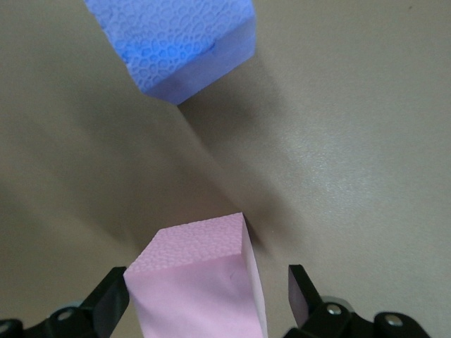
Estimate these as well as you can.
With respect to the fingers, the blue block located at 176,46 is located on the left.
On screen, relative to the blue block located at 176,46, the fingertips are lower.
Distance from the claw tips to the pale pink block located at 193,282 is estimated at 1.6in.
